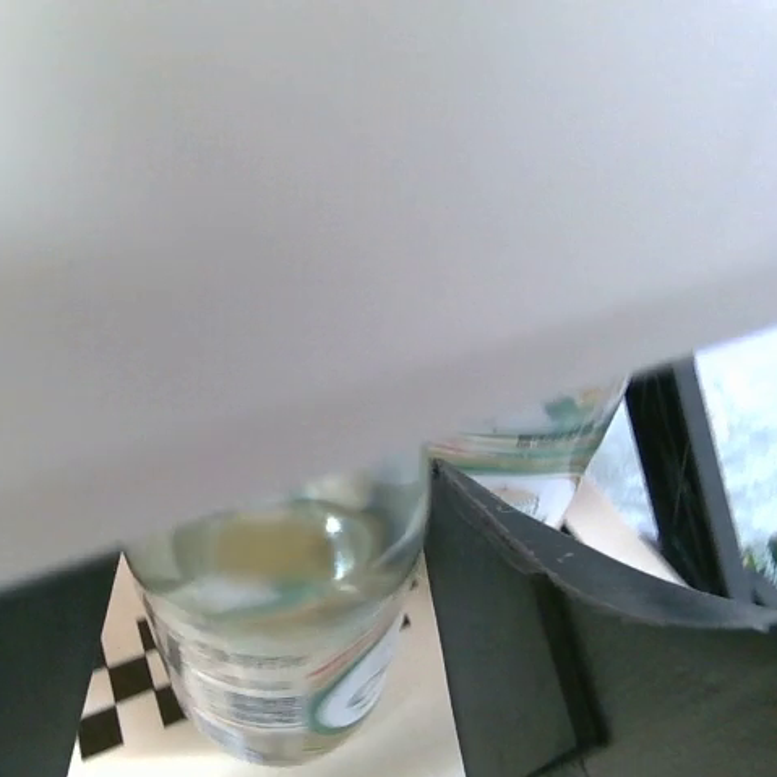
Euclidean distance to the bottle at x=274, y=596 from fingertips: 45 millimeters
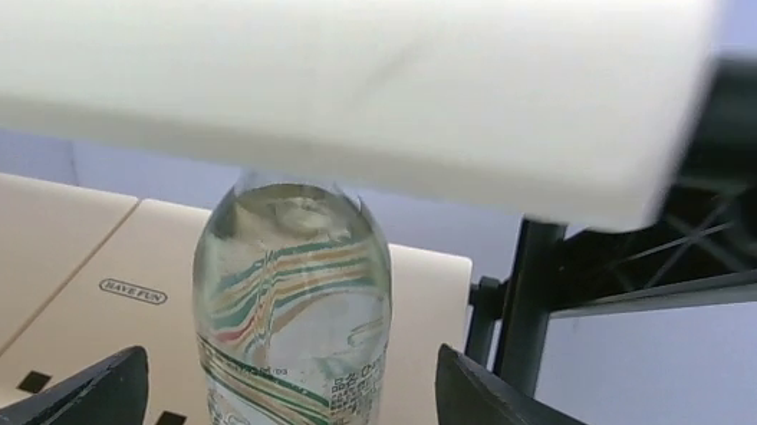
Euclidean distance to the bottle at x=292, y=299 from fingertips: 18 millimeters
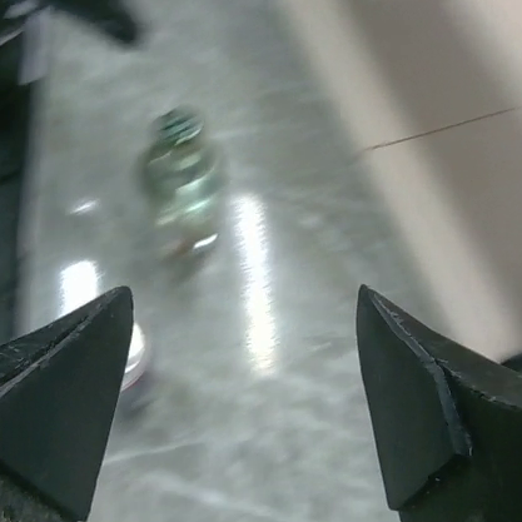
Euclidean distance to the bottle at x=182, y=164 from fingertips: 192 millimeters
